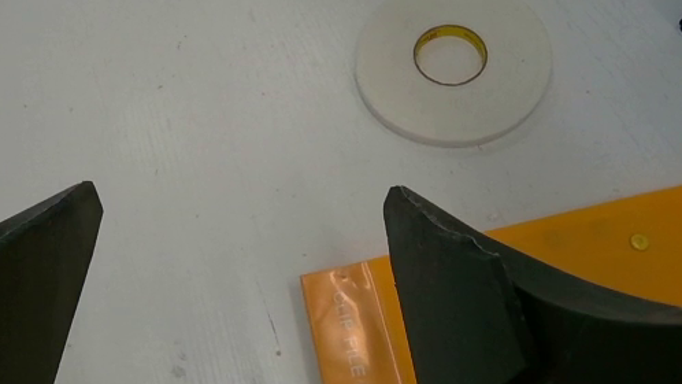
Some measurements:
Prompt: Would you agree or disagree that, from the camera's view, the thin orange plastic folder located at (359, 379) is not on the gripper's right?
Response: Disagree

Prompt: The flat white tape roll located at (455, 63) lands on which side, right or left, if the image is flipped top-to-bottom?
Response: Right

